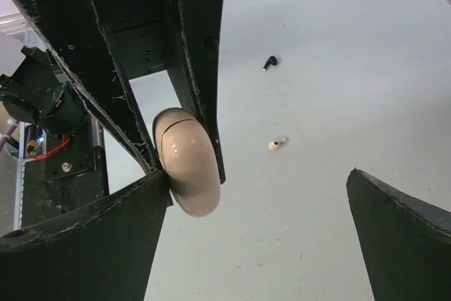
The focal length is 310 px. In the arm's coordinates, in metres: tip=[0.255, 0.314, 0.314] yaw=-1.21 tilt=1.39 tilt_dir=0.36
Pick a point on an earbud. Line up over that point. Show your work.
Earbud: pixel (274, 145)
Spot straight below the gripper: (261, 261)
Offset right in the image: about 0.022 m
Offset up in the image: about 0.170 m
Image right, in the arm's axes = (cos(yaw), sin(yaw)) = (cos(-1.21), sin(-1.21)) = (0.353, -0.936)
Image up, in the arm's axes = (-sin(yaw), cos(yaw)) = (0.936, 0.353)
Move = offset right * image right + offset up * image up = 0.022 * (0.353, -0.936) + 0.170 * (0.936, 0.353) = (0.167, 0.039) m
Goal = tip + move = (0.255, 0.314) + (0.167, 0.039) = (0.422, 0.353) m
Distance to move = sqrt(0.167^2 + 0.039^2) = 0.171 m
Already lined up (within 0.02 m)? 0.171 >= 0.02, so no
